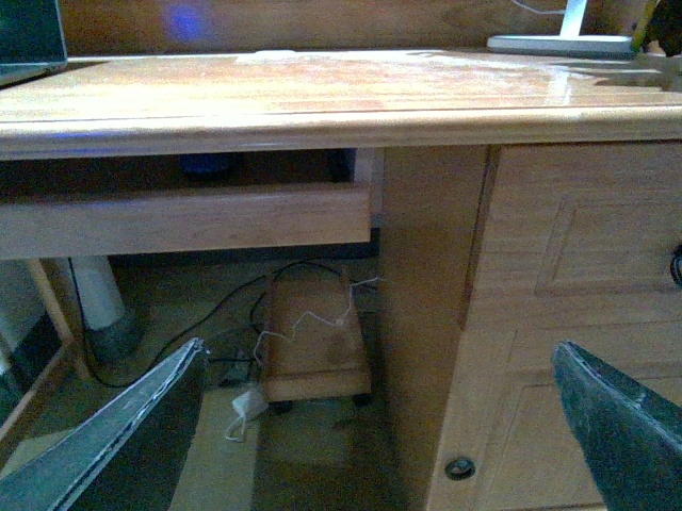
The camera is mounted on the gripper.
> Please estimate how far the pull-out tray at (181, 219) lies ahead of the gripper tips along its pointing axis.
~9.1 inches
> is the pull-out tray left of the jaws
Yes
